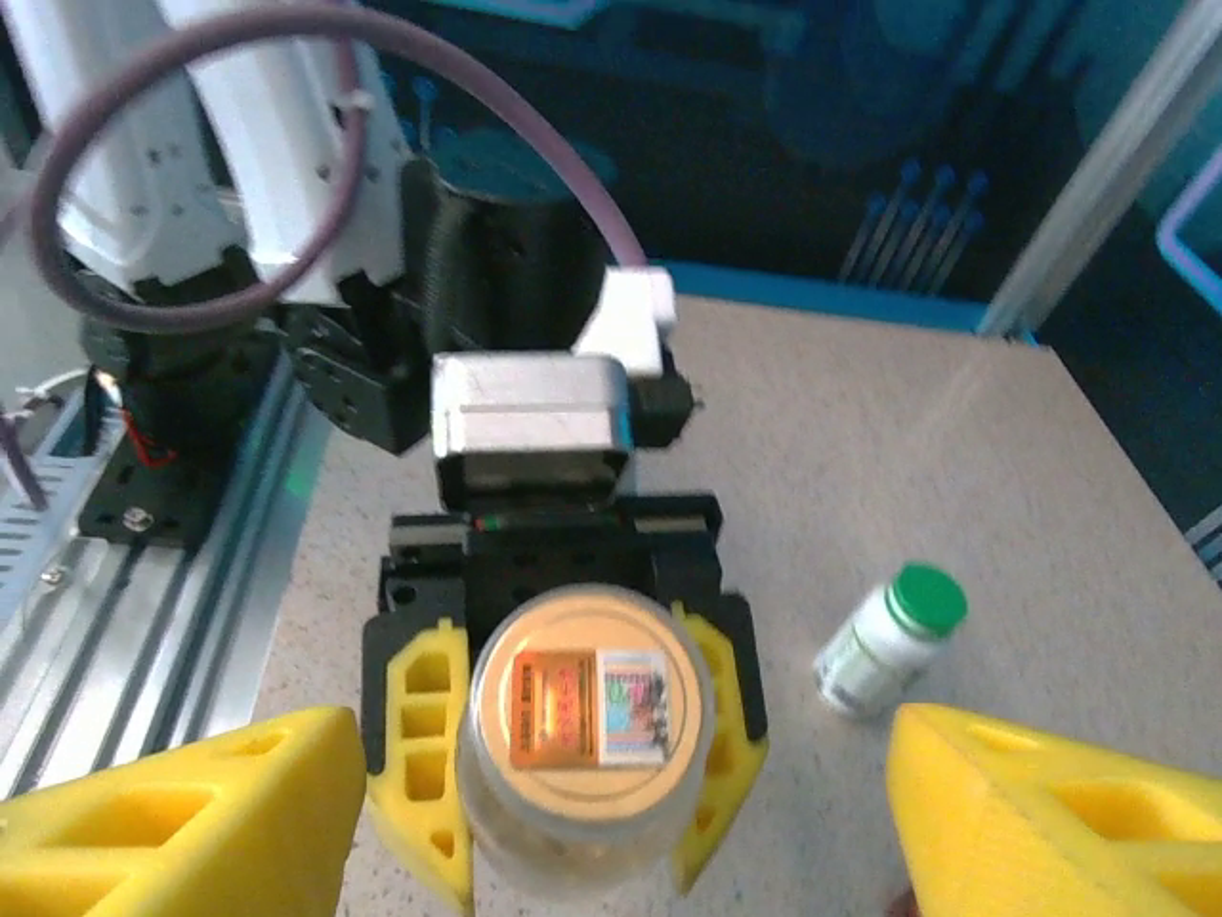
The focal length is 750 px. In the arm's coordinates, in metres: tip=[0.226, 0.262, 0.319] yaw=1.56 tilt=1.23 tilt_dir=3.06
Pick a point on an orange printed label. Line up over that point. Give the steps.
Orange printed label: at (554, 686)
Spot straight below the gripper: (585, 819)
Error right in the picture ~ -0.006 m
Error up in the picture ~ 0.019 m
Picture right, in the arm's axes = (cos(yaw), sin(yaw)) = (cos(1.56), sin(1.56)) = (0.011, 1.000)
Picture up, in the arm's axes = (-sin(yaw), cos(yaw)) = (-1.000, 0.011)
Move = error right * picture right + error up * picture up = -0.006 * (0.011, 1.000) + 0.019 * (-1.000, 0.011) = (-0.019, -0.006) m
Goal = tip + move = (0.226, 0.262) + (-0.019, -0.006) = (0.207, 0.256) m
Distance to move = sqrt((-0.019)**2 + (-0.006)**2) = 0.01992 m
Already lined up (within 0.02 m)? 0.01992 < 0.02, so yes
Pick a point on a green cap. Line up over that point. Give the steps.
Green cap: at (930, 600)
Spot straight below the gripper: (585, 819)
Error right in the picture ~ 0.209 m
Error up in the picture ~ 0.179 m
Picture right, in the arm's axes = (cos(yaw), sin(yaw)) = (cos(1.56), sin(1.56)) = (0.011, 1.000)
Picture up, in the arm's axes = (-sin(yaw), cos(yaw)) = (-1.000, 0.011)
Move = error right * picture right + error up * picture up = 0.209 * (0.011, 1.000) + 0.179 * (-1.000, 0.011) = (-0.177, 0.211) m
Goal = tip + move = (0.226, 0.262) + (-0.177, 0.211) = (0.049, 0.473) m
Distance to move = sqrt((-0.177)**2 + 0.211**2) = 0.275 m
Already lined up (within 0.02 m)? 0.275 >= 0.02, so no
